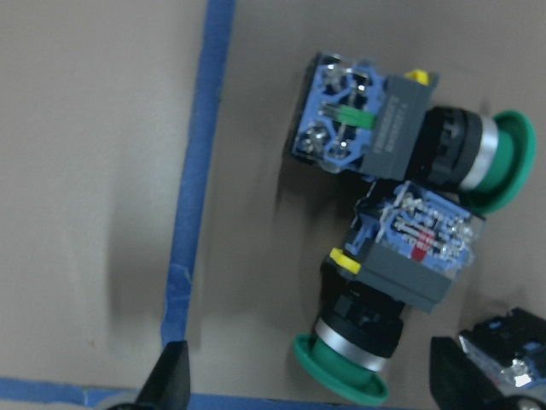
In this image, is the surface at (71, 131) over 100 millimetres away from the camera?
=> Yes
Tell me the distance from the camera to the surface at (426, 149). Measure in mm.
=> 129 millimetres
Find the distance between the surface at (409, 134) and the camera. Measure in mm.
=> 126 millimetres
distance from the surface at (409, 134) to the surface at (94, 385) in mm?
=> 156 millimetres
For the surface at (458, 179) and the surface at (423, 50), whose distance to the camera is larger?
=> The surface at (423, 50)
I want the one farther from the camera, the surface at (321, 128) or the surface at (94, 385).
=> The surface at (94, 385)
